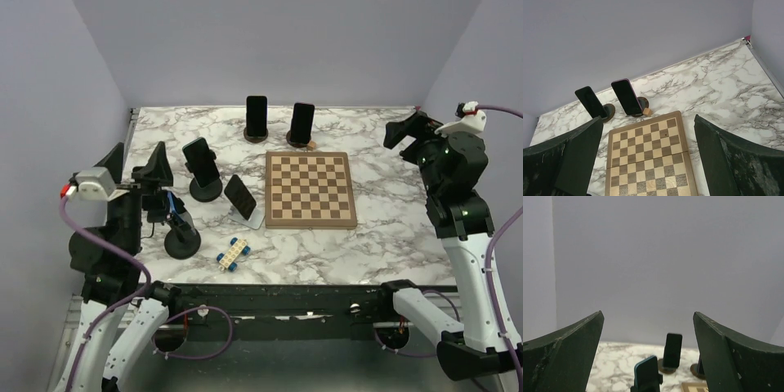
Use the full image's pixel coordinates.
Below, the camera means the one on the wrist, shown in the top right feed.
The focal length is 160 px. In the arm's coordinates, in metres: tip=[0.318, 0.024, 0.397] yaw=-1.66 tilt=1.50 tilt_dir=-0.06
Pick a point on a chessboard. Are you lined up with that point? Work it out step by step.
Chessboard: pixel (650, 159)
Spot straight below the gripper: (705, 180)
Error right in the image ~ -0.157 m
Error up in the image ~ 0.068 m
Image right, in the arm's axes = (cos(yaw), sin(yaw)) = (cos(-1.66), sin(-1.66)) = (-0.089, -0.996)
Image up, in the arm's axes = (-sin(yaw), cos(yaw)) = (0.996, -0.089)
Move = error right * image right + error up * image up = -0.157 * (-0.089, -0.996) + 0.068 * (0.996, -0.089) = (0.082, 0.150) m
Goal = tip + move = (0.318, 0.024) + (0.082, 0.150) = (0.400, 0.174) m
Distance to move = sqrt(0.082**2 + 0.150**2) = 0.171 m
Lined up (within 0.02 m)? 0.171 >= 0.02, so no
